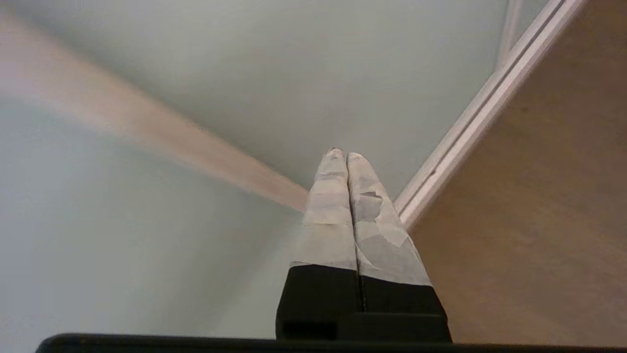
**What's the depth to the spot at pixel x=445, y=278? (in mm) No need to be exact. Format: JSON**
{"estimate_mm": 785}

**Is the spot at pixel x=484, y=209 nearer than 2000 millimeters to the camera or not? Format: JSON**
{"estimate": true}

**how far apart the spot at pixel x=484, y=209 and the spot at pixel x=533, y=246
(in mm) No need to be exact. Format: JSON**
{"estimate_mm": 134}

**What's the camera's distance to the spot at pixel x=485, y=190? (in mm) No need to be exact. Format: JSON**
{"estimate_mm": 818}

